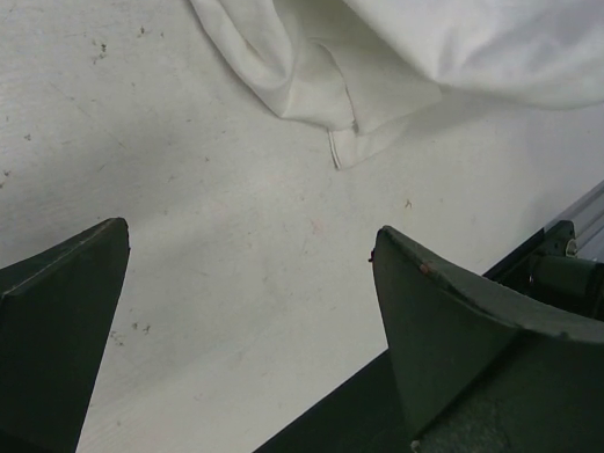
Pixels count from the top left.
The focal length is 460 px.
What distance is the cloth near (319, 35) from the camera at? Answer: 29.9 cm
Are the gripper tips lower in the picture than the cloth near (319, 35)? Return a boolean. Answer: true
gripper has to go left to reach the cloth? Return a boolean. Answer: false
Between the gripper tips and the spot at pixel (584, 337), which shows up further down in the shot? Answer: the spot at pixel (584, 337)
